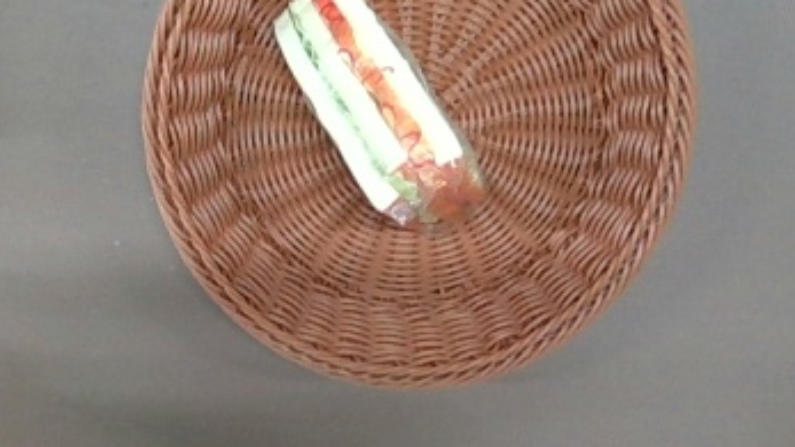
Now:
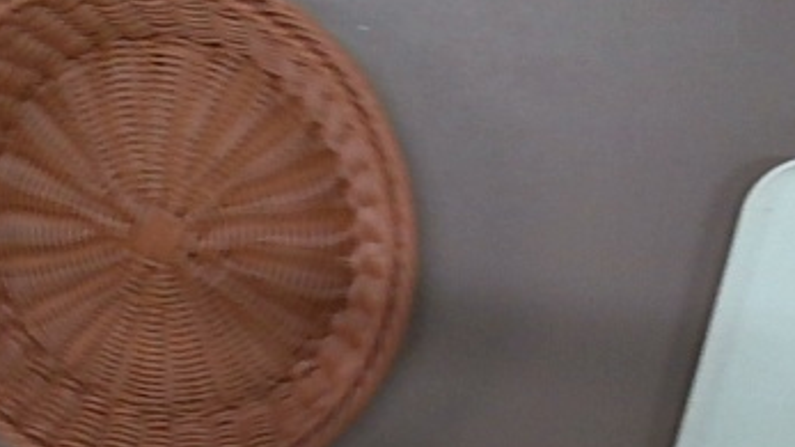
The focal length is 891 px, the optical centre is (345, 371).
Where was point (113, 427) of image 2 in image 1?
[377, 324]
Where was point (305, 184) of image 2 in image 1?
[556, 48]
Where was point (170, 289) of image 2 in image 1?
hidden
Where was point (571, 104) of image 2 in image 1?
out of view
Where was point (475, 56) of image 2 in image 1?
out of view
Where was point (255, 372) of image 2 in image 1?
[511, 249]
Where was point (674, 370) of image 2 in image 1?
out of view
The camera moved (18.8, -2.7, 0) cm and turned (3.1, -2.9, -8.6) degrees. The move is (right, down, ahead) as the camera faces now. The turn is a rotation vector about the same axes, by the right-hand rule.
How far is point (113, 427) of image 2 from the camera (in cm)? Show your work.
Match in image 1: (377, 324)
Lens distortion: small
With the camera's turn undone = (377, 324) rotated by (-3.1, 2.9, 8.6) degrees = (425, 381)
Parallax in x = 425 - 113 = 312 px
Pixels from centre = 425 - 345 = 80 px
Depth = (focal length * move right - pixels from centre * move ahead) / parallax = (891 * 18.8 - 80 * 0) / 312 = (16750.8 - 0) / 312 = 16750.8 / 312 = 53.7 cm
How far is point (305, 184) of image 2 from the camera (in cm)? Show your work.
Match in image 1: (556, 48)
Lens distortion: small
With the camera's turn undone = (556, 48) rotated by (-3.1, 2.9, 8.6) degrees = (643, 135)
Parallax in x = 643 - 305 = 338 px
Pixels from centre = 643 - 345 = 298 px
Depth = (focal length * move right - pixels from centre * move ahead) / parallax = (891 * 18.8 - 298 * 0) / 338 = (16750.8 - 0) / 338 = 16750.8 / 338 = 49.6 cm
